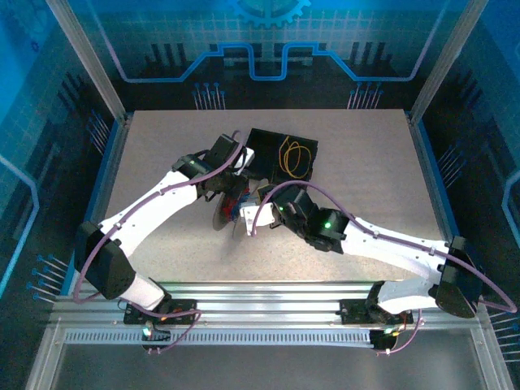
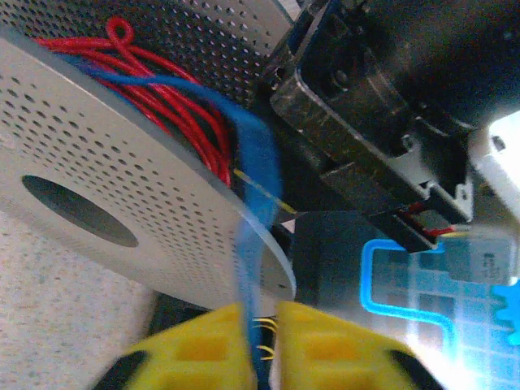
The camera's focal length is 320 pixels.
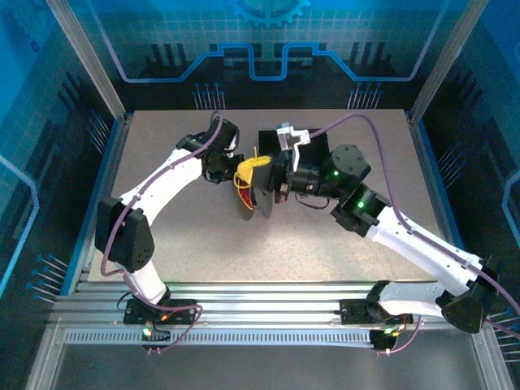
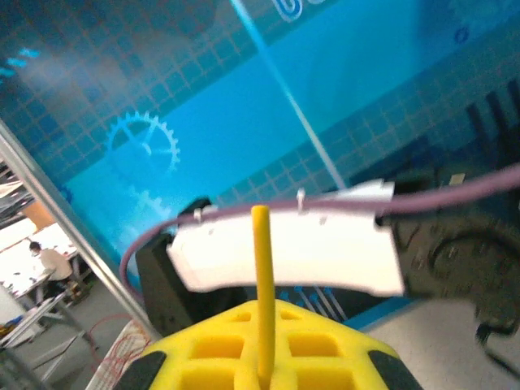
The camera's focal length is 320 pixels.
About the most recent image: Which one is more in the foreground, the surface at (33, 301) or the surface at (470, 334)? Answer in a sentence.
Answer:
For the surface at (33, 301) versus the surface at (470, 334), closer to the camera is the surface at (470, 334).
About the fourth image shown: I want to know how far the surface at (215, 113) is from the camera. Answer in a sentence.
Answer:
The estimated depth of the surface at (215, 113) from the camera is 623 mm.
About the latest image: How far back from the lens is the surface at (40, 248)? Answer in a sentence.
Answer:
The distance from the camera to the surface at (40, 248) comes out to 4942 mm.
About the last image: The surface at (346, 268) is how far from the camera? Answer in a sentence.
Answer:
The depth at the surface at (346, 268) is 195 mm.
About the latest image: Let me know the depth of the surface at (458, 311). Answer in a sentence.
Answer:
The distance from the camera to the surface at (458, 311) comes out to 591 mm.
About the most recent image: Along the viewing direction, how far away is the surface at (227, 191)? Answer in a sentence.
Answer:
Looking through the camera, the surface at (227, 191) is about 666 mm away.
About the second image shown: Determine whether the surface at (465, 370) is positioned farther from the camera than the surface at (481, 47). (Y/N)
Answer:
Y
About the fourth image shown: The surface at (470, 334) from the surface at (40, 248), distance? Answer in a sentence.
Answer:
A string stretched from the surface at (470, 334) to the surface at (40, 248) would measure 5860 mm.
